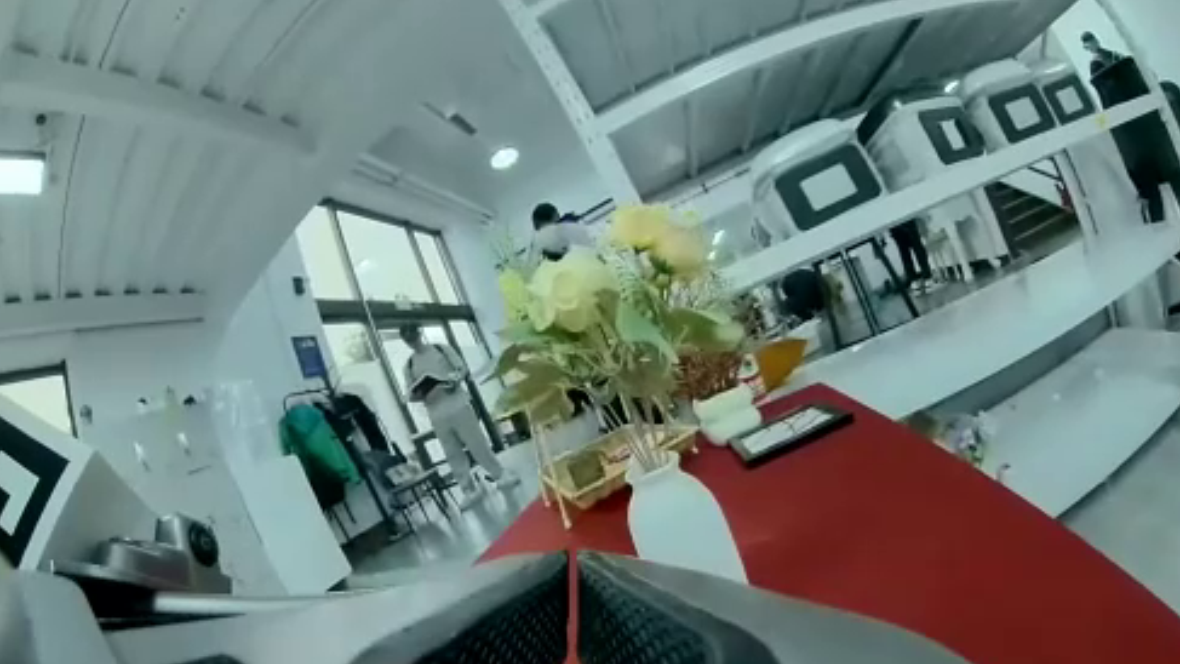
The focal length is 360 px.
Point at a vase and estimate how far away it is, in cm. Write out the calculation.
Location: (682, 522)
Edge pixels: (635, 544), (724, 511)
Size in pixels = sqrt((724 - 635)^2 + (544 - 511)^2) = 95 px
Real size ≈ 5.8 cm
Depth = focal length * real size / size in pixels = 360 * 5.8 / 95 = 22.0 cm
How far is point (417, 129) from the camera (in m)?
4.049
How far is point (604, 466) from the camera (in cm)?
61.1
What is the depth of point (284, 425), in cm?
257.8
